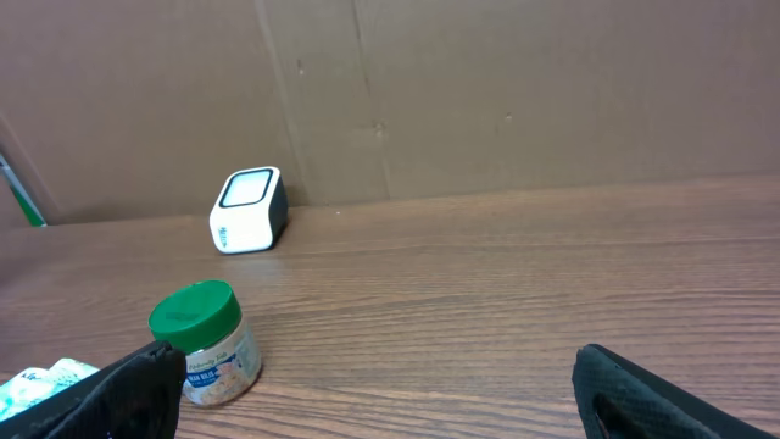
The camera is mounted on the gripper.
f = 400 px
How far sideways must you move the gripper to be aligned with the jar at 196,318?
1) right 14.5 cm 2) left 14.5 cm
2
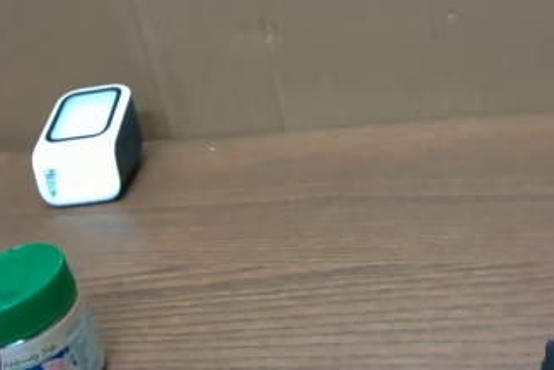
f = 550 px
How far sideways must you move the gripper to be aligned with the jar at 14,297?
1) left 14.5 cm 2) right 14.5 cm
1
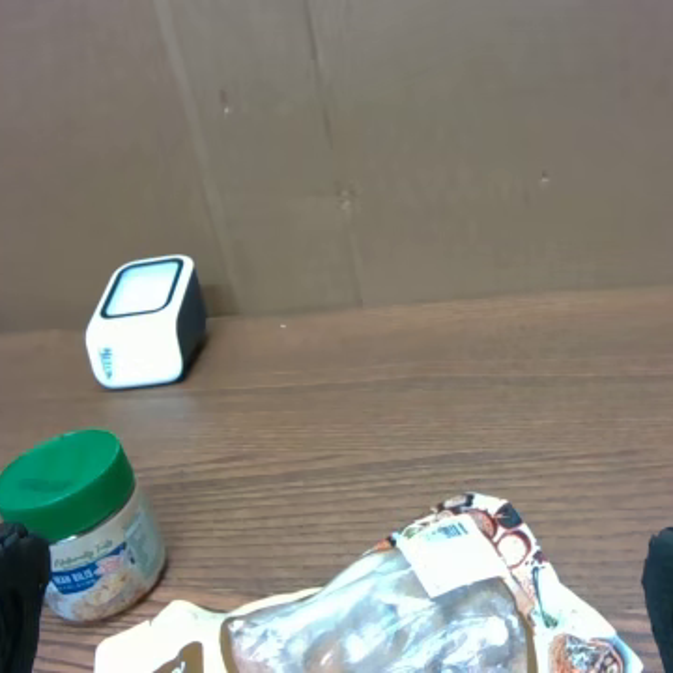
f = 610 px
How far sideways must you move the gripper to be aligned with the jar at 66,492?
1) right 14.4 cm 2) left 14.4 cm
2
